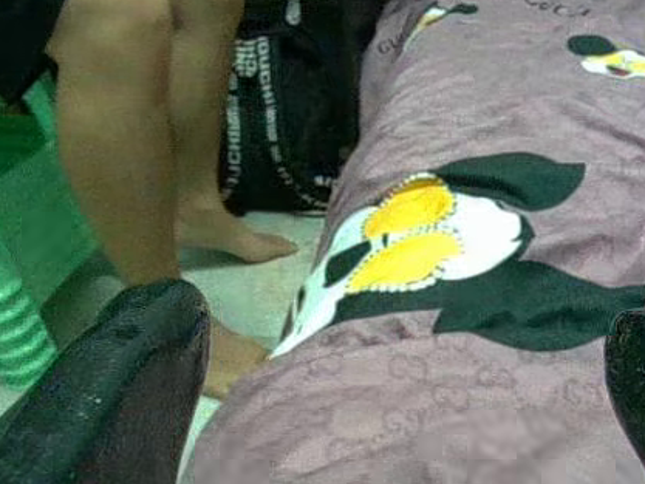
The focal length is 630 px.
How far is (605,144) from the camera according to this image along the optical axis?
18.12 inches

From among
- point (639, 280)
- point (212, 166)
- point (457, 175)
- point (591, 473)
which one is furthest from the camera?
point (212, 166)

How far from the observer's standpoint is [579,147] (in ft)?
1.502

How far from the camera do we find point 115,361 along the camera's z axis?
0.072 meters

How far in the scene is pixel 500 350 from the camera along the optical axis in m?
0.261

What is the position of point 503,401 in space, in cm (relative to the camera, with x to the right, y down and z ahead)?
(6.9, 6.1, 23.3)

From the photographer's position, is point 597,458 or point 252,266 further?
point 252,266

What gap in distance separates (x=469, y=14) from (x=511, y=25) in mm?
73

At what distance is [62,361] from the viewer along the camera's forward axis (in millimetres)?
73

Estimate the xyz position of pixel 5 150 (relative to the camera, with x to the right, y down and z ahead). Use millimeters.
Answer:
(-434, -124, 909)

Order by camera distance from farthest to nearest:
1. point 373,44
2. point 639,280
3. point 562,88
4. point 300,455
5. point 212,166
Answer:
point 373,44 → point 212,166 → point 562,88 → point 639,280 → point 300,455

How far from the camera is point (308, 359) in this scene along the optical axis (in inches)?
11.37

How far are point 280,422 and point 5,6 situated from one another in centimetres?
54.5

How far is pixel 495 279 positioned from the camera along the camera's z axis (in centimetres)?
31.3

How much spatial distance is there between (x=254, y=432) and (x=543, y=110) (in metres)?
0.384

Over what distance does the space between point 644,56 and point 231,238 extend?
66.7 centimetres

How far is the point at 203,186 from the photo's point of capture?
1.004 m

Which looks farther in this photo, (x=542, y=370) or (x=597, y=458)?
(x=542, y=370)

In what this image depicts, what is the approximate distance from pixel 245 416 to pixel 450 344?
93mm

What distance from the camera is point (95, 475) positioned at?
0.207 ft

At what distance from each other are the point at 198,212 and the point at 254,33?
366 mm

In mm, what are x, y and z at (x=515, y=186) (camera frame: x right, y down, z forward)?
(127, -37, 408)
